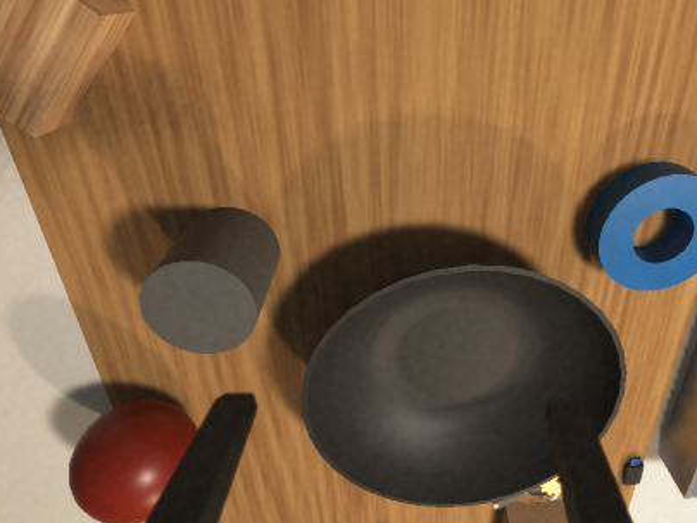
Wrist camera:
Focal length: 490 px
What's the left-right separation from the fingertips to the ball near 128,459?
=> left: 0.151 m
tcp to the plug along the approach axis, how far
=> 0.165 m
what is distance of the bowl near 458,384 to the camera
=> 0.315 m
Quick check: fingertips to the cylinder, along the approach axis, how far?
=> 0.107 m
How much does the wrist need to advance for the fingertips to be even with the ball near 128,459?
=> 0.096 m
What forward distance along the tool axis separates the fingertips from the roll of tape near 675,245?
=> 0.170 m
